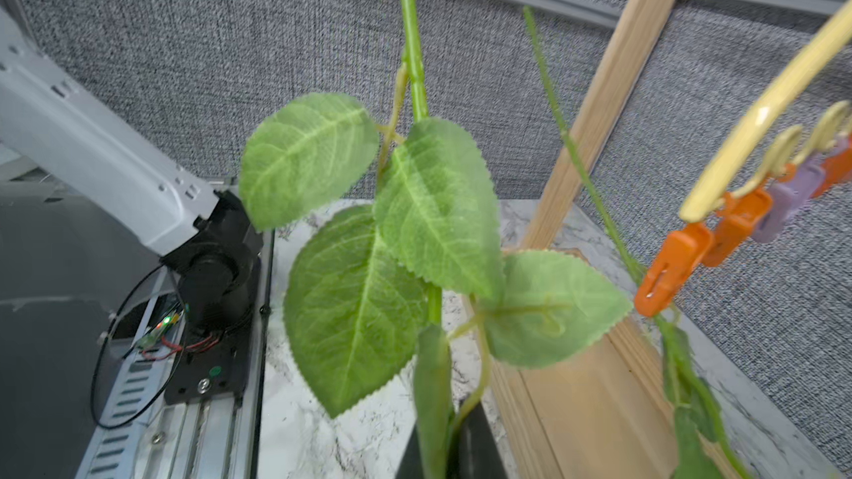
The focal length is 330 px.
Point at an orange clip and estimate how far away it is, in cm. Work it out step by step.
Location: (687, 244)
Edge pixels: (639, 311), (702, 222)
Size in pixels = sqrt((702 - 639)**2 + (311 - 222)**2) = 109 px
True size ~ 6.1 cm
Distance from the camera = focal length * true size / size in pixels = 330 * 6.1 / 109 = 18.5 cm
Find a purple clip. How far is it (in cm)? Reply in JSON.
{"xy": [793, 192], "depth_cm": 21.1}
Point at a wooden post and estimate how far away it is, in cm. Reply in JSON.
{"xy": [565, 186], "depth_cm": 48.1}
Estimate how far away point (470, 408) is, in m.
0.08
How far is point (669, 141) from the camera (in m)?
0.71
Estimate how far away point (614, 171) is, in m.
0.83
